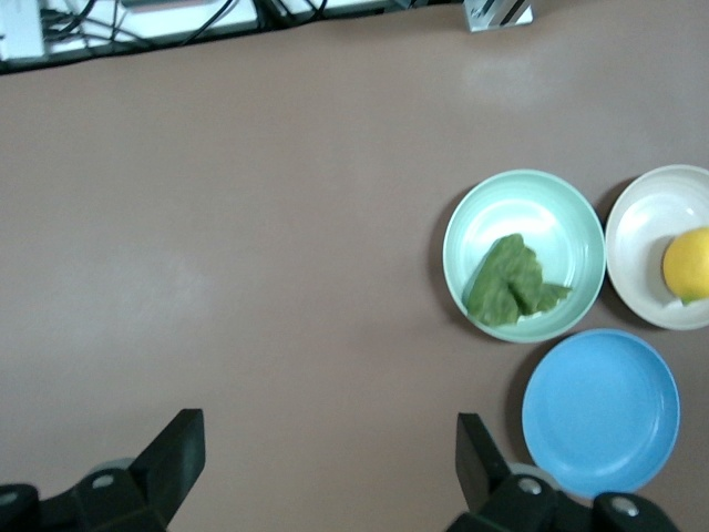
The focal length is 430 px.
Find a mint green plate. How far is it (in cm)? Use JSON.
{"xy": [556, 220], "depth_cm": 52.1}
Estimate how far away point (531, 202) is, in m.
0.517
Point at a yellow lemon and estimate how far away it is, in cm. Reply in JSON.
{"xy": [689, 265], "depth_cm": 48.8}
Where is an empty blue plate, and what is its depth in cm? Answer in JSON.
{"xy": [598, 411], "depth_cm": 51.9}
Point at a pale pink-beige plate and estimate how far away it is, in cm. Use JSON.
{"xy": [643, 227], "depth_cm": 53.3}
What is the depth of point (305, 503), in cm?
49.2
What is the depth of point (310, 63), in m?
0.502
